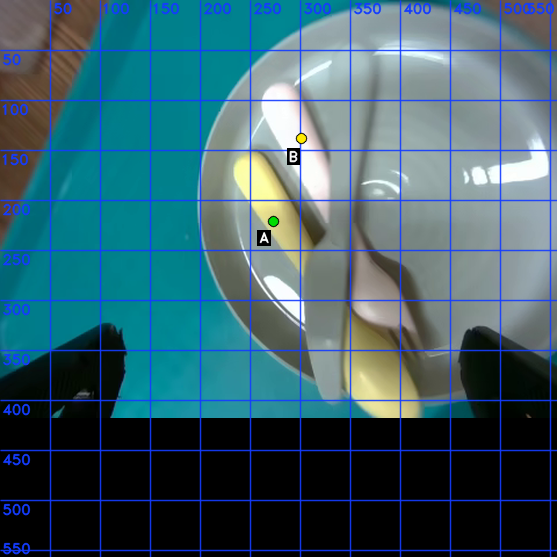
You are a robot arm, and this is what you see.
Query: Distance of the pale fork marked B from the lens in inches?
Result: 7.7
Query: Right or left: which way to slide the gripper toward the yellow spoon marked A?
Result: left
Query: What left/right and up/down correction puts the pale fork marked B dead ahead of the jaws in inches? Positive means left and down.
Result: -0.2, -0.9
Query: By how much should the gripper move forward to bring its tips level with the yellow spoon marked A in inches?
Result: 4.2
